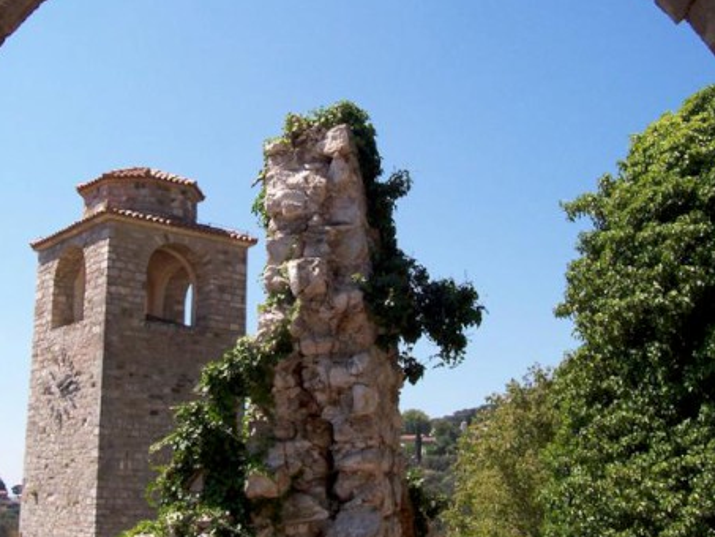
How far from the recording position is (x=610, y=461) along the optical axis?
13.0 meters

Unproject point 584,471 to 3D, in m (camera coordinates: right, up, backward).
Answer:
(3.46, -3.09, -13.31)

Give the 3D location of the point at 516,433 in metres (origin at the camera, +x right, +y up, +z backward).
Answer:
(3.92, -4.05, -21.38)

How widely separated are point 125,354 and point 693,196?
509 inches

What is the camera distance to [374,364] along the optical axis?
1103cm

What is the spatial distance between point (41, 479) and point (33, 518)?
96 cm

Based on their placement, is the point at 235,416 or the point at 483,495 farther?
the point at 483,495

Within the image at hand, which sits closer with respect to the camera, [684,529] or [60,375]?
[684,529]

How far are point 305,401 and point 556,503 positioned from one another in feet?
17.0

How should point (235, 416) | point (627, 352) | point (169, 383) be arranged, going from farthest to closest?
1. point (169, 383)
2. point (627, 352)
3. point (235, 416)

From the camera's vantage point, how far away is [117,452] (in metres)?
19.2

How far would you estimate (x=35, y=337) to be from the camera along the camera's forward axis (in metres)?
22.0

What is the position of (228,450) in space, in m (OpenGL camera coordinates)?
(-1.58, -2.22, -10.51)

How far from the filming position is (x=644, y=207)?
44.4 feet

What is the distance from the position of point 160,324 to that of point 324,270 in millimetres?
10716

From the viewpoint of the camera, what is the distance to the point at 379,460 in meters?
10.6

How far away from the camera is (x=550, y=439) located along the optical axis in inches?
848

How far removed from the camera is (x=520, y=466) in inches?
816

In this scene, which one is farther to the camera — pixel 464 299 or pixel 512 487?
pixel 512 487

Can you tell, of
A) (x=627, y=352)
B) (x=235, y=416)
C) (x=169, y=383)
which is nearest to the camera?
(x=235, y=416)

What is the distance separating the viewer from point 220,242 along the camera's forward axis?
21511 mm

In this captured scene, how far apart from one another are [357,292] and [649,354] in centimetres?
464

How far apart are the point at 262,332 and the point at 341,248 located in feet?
5.00
